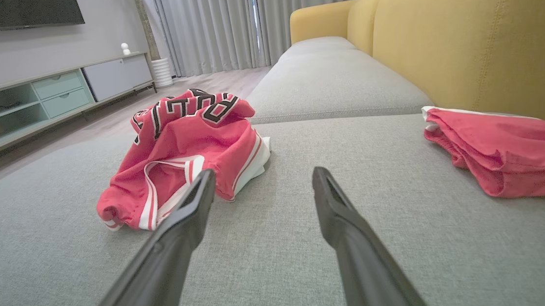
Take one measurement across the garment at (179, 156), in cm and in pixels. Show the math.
Real size ≈ 18.2 cm
Edges: (111, 181), (253, 129)
Size in the image = √((253 − 111)² + (181 − 129)²) = 151 px
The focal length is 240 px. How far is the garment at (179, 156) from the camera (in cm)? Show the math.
Distance = focal length × real size ÷ size in the image = 240 × 18.2 ÷ 151 = 28.9 cm
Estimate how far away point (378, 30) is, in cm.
128.3
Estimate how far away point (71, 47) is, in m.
2.296
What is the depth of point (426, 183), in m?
0.251
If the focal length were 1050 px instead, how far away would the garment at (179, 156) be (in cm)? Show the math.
Distance = focal length × real size ÷ size in the image = 1050 × 18.2 ÷ 151 = 126.6 cm
